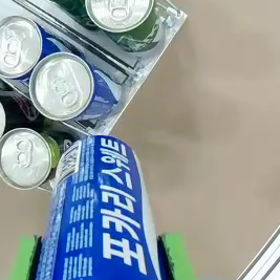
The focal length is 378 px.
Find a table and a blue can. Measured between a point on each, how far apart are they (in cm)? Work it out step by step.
Table: pixel (269, 6), depth: about 37.6 cm
Blue can: pixel (98, 206), depth: about 14.1 cm
Difference in the image plane: about 25.3 cm
Depth difference = 37.6 - 14.1 = 23.5 cm
Straight-line distance = sqrt(difference in the image plane^2 + depth difference^2) = sqrt(25.3^2 + 23.5^2) = 34.5 cm
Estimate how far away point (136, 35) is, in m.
0.292
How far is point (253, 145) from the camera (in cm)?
38.9
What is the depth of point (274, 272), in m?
0.512
